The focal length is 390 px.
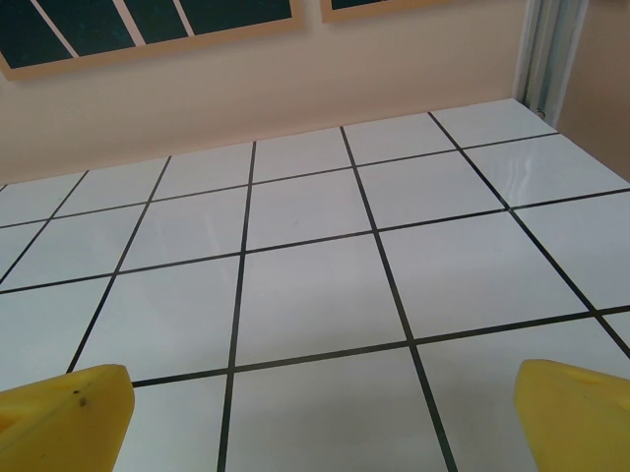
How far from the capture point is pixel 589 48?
37.5cm

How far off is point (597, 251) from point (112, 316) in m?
0.316

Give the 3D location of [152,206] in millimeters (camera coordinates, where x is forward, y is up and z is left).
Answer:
(363, 31, 152)

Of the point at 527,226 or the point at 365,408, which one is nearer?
the point at 365,408

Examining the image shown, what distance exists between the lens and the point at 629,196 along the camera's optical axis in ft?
0.915

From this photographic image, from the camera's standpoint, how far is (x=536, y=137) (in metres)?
0.362

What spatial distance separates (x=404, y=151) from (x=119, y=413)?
33.9 centimetres

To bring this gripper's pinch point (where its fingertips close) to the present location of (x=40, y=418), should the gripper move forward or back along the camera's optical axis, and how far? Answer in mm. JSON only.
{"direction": "back", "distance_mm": 27}

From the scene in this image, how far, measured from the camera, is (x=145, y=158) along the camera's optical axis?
475mm

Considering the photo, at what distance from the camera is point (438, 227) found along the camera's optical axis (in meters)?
0.282

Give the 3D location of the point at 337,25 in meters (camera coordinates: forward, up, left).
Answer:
(0.410, 0.228, -0.024)

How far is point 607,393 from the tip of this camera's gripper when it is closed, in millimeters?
57

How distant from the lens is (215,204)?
35.0 centimetres

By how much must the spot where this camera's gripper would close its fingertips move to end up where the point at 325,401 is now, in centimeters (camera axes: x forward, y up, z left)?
(9.9, -4.5, -0.3)

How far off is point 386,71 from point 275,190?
20.7 cm

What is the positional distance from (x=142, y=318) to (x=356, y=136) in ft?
0.915

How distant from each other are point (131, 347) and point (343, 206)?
184 millimetres

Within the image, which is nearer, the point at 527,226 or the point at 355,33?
the point at 527,226

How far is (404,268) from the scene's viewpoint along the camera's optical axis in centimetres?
25.4

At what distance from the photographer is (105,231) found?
0.342 m

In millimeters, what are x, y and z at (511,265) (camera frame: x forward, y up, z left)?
(243, -16, -123)

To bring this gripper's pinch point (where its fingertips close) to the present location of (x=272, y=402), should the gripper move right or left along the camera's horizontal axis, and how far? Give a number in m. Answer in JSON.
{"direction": "left", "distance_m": 0.023}

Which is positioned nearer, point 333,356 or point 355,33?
point 333,356

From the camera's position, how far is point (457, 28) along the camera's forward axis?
0.418 meters

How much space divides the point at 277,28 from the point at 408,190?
0.764 ft

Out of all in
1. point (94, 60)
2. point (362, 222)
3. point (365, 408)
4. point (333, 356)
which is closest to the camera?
point (365, 408)

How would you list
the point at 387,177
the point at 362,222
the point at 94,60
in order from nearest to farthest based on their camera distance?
the point at 362,222
the point at 387,177
the point at 94,60
